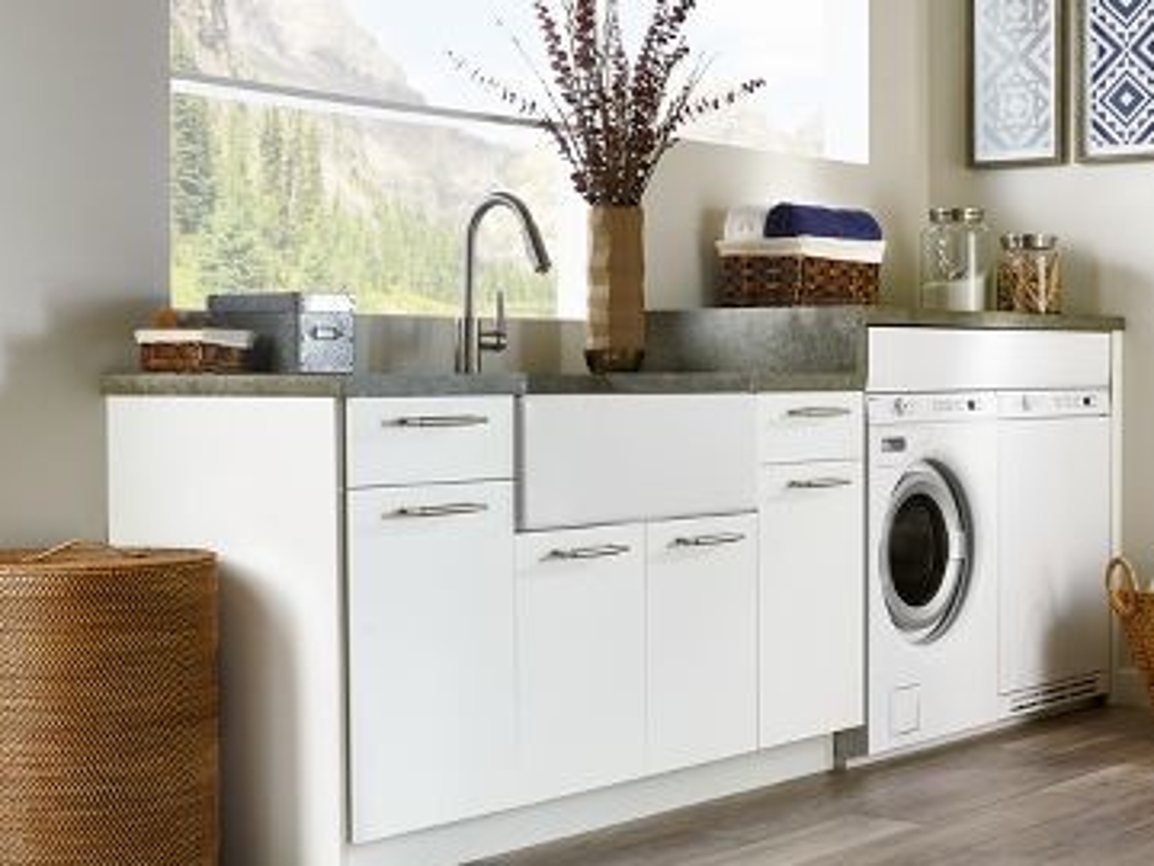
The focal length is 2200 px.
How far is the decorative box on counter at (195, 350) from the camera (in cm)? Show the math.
Opposite edges: (136, 350), (257, 350)
Physical size ≈ 20.2 cm
Apparent size = 257 − 136 = 121 px
Depth = focal length × physical size / apparent size = 2200 × 20.2 / 121 = 367.3 cm
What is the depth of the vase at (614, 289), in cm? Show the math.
Opposite edges: (616, 206), (614, 371)
Physical size ≈ 34.4 cm
Apparent size = √((616 − 614)² + (371 − 206)²) = 165 px
Depth = focal length × physical size / apparent size = 2200 × 34.4 / 165 = 458.7 cm
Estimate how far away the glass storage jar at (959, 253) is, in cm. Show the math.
Opposite edges: (956, 206), (953, 313)
Physical size ≈ 27.3 cm
Apparent size = √((956 − 953)² + (313 − 206)²) = 107 px
Depth = focal length × physical size / apparent size = 2200 × 27.3 / 107 = 561.3 cm
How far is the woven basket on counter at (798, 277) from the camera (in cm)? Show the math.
Opposite edges: (716, 280), (881, 280)
Physical size ≈ 38.2 cm
Apparent size = 881 − 716 = 165 px
Depth = focal length × physical size / apparent size = 2200 × 38.2 / 165 = 509.3 cm
